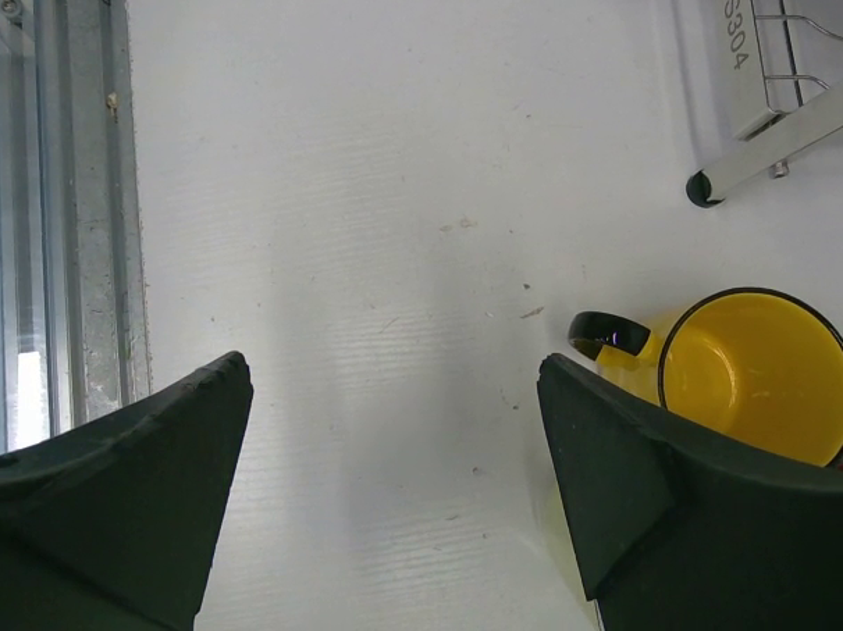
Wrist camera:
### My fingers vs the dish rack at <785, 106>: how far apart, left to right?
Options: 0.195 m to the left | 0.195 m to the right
0.195 m to the right

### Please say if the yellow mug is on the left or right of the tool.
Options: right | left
right

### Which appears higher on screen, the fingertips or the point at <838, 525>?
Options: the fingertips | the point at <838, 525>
the fingertips

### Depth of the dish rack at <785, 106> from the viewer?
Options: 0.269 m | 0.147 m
0.269 m

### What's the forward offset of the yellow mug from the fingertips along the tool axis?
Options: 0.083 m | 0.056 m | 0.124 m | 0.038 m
0.083 m

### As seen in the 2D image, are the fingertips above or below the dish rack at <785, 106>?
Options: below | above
below

